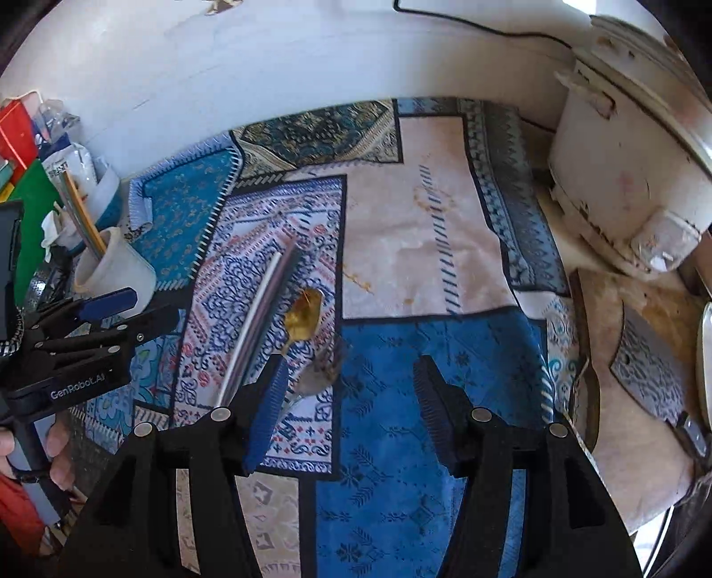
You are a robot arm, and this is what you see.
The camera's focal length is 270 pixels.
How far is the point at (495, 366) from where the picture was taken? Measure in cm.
Looks like 20.3 cm.
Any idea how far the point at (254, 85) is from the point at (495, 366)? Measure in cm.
Around 43.8 cm, point to point.
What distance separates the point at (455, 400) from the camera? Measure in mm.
The camera is 82 mm from the point at (455, 400).
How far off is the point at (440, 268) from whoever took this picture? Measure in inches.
Approximately 9.9 in.
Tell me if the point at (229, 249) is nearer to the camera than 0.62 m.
Yes.
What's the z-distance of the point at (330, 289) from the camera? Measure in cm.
It's about 25.5 cm away.
